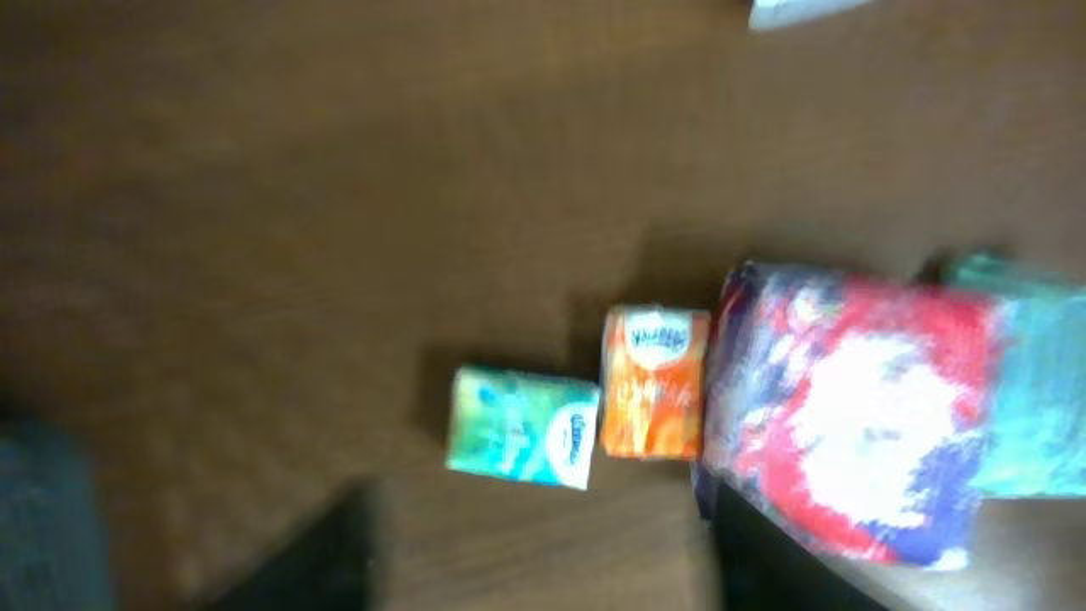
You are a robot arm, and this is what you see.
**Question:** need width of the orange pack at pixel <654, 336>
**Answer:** 4.9 cm

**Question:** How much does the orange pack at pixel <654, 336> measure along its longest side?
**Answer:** 7.8 cm

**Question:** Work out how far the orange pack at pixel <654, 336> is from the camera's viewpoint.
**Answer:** 28.2 cm

